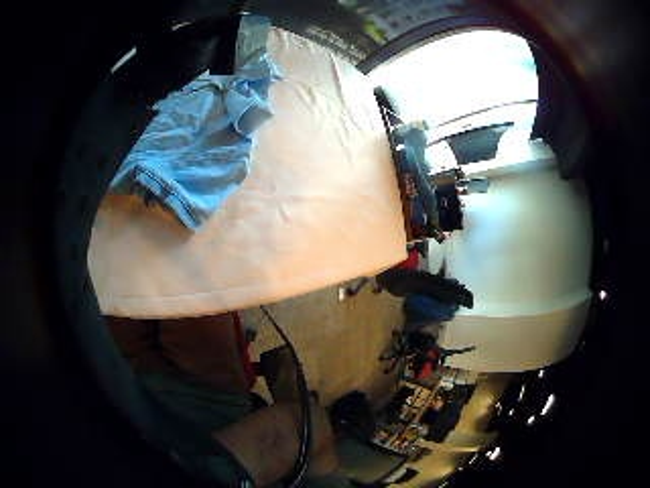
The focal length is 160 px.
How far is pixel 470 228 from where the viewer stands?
6.904 ft

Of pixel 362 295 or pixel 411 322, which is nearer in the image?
pixel 362 295

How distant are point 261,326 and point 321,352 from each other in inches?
27.24

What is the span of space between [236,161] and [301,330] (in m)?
1.287

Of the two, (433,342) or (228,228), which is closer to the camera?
(228,228)

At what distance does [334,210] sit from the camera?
0.272 metres

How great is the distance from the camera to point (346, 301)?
1.357 m

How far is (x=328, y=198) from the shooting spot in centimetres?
26.7

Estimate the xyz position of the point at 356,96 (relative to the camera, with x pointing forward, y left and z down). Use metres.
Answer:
(0.409, -0.090, -0.401)

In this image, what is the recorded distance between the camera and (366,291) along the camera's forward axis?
153.3 centimetres

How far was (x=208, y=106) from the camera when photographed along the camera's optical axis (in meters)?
0.145

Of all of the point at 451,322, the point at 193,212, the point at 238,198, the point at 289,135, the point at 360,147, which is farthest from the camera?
the point at 451,322

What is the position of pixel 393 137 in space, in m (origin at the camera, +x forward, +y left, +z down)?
(0.523, -0.246, -0.323)

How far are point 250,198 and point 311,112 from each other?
21.9 cm

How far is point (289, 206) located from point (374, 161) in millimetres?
284

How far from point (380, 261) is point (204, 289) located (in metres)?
0.327

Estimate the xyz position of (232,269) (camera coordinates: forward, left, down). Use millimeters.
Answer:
(158, 109, 54)

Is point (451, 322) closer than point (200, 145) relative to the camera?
No

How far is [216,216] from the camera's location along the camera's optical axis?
0.154 meters

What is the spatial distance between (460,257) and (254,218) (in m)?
3.362

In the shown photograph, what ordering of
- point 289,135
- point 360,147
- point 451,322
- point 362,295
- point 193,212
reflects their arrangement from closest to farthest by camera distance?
point 193,212 < point 289,135 < point 360,147 < point 362,295 < point 451,322

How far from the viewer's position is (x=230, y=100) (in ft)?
0.530

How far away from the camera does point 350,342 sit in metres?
1.362
